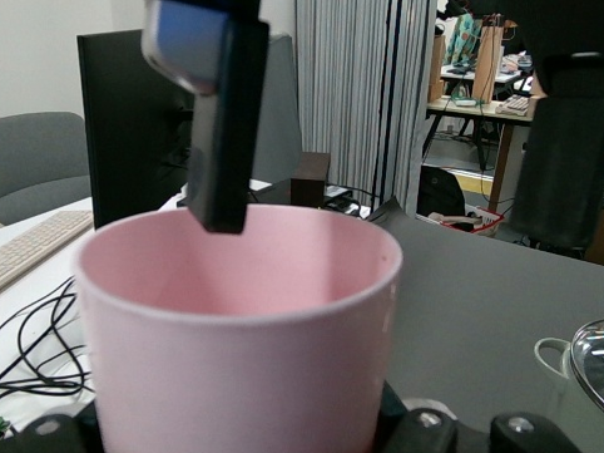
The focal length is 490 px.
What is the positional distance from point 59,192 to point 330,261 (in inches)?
73.94

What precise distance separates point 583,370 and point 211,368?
0.562m

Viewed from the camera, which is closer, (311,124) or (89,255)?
(89,255)

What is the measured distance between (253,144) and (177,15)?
0.030 m

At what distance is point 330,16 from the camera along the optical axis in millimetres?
2356

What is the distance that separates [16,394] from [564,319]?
87.0cm

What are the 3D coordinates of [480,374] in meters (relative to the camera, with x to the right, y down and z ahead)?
(0.260, 0.215, 0.724)

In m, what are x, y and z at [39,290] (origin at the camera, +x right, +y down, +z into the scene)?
(-0.494, 0.120, 0.898)

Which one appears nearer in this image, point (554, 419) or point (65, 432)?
point (65, 432)

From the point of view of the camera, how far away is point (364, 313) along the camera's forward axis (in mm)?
86

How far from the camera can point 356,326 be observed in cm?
8.5

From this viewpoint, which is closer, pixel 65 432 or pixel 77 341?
pixel 65 432

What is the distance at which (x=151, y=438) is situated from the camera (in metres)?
0.085

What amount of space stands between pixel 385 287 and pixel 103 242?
0.211ft

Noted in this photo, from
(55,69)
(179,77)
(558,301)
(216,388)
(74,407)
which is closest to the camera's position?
(216,388)

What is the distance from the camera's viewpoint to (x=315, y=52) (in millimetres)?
2470

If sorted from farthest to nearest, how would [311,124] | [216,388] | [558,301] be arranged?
[311,124] > [558,301] > [216,388]

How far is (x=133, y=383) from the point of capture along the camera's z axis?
8.2cm

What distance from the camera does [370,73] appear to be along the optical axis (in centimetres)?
234.7

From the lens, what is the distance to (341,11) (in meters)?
2.314

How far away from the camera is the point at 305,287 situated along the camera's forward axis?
0.434 ft

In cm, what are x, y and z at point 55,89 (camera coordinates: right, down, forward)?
(-118.2, -65.5, 225.2)

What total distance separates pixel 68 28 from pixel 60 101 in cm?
34.6
